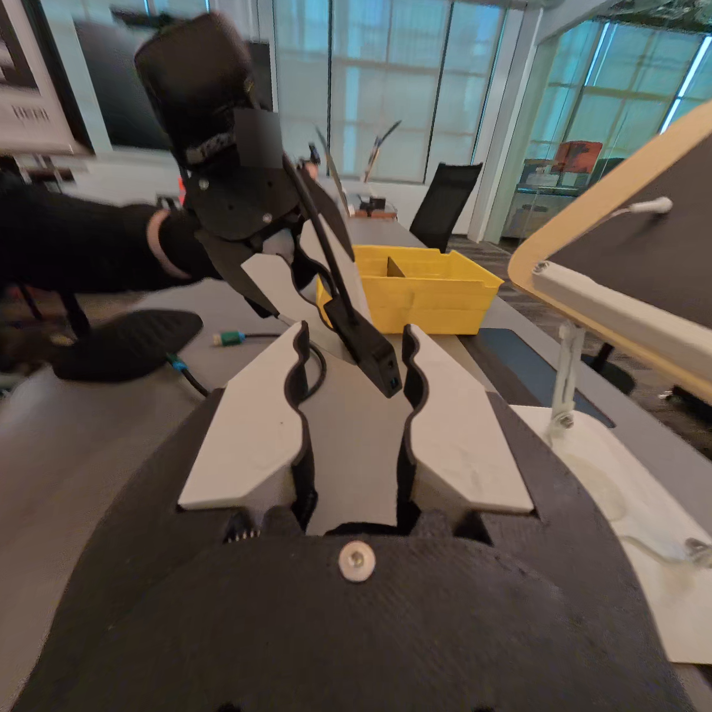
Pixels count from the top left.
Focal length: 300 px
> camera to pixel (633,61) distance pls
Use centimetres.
It's roughly 412.8 centimetres from the lens.
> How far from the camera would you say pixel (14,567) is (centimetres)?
Roughly 19.4 centimetres from the viewpoint.
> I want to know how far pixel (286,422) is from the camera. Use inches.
3.2 inches from the camera.
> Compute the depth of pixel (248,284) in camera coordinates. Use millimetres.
Maybe 196 millimetres.
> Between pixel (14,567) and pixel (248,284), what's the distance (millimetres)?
I get 239 millimetres.
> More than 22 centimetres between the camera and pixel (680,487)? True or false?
True.
